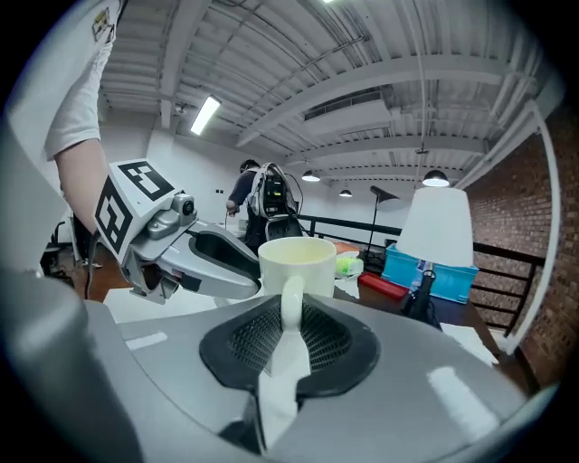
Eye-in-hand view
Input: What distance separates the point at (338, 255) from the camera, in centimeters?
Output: 58.1 cm
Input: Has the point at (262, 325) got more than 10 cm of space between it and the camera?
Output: no
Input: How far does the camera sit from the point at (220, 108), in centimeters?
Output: 202.6 cm
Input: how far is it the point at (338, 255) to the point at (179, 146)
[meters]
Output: 3.969 m
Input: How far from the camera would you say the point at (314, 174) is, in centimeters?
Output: 345.4 cm
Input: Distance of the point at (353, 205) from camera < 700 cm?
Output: yes
